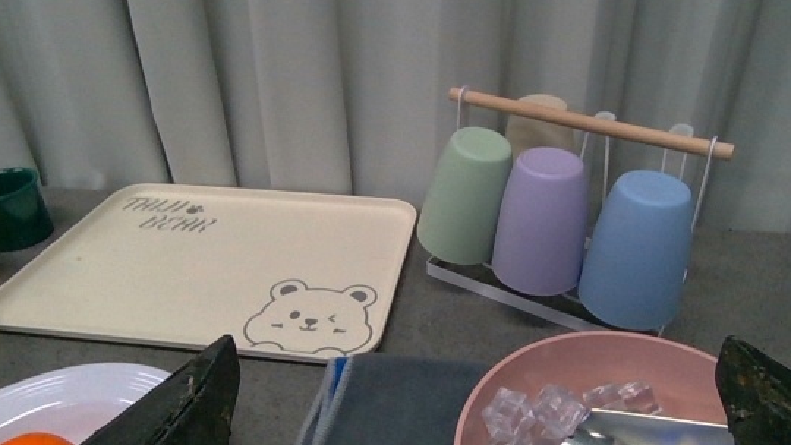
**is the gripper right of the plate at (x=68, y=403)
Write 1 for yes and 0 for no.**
1

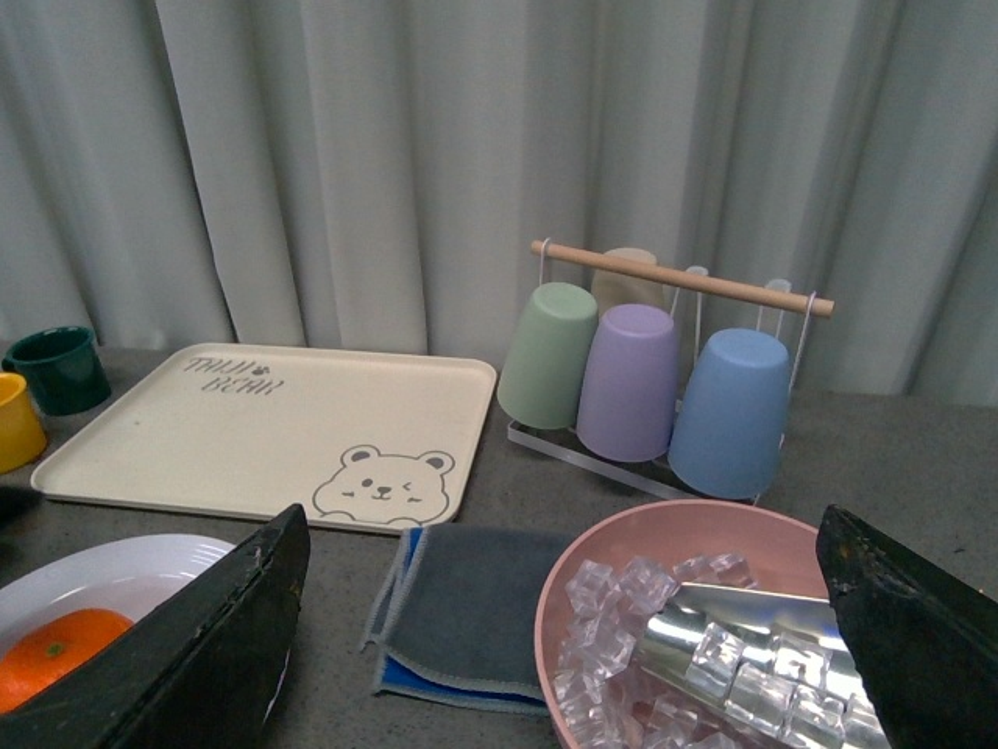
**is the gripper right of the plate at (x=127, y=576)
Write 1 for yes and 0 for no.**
1

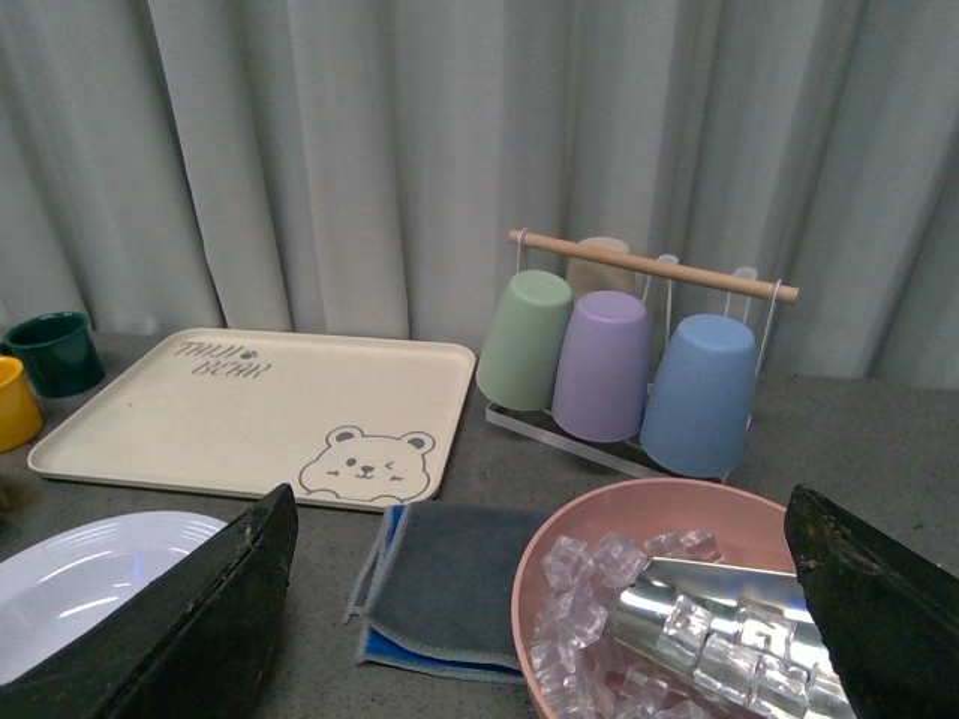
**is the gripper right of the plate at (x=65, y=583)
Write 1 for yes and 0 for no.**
1

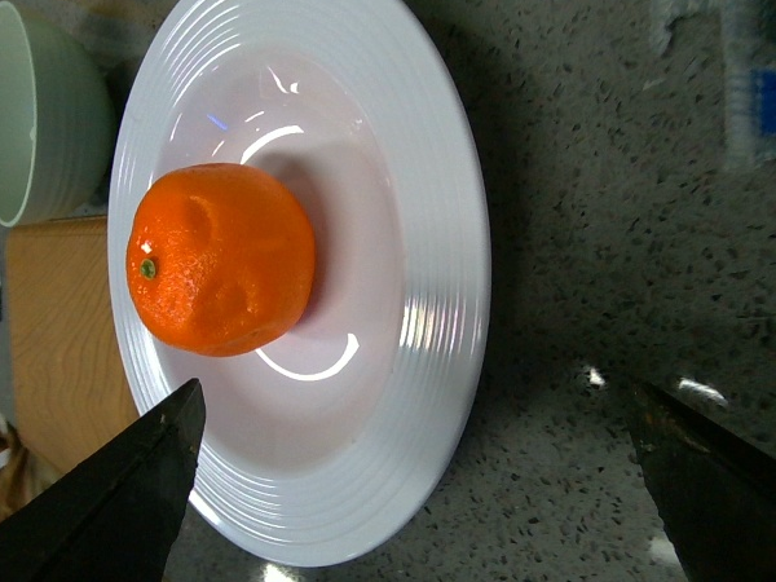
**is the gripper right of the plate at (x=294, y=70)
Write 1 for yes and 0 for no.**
1

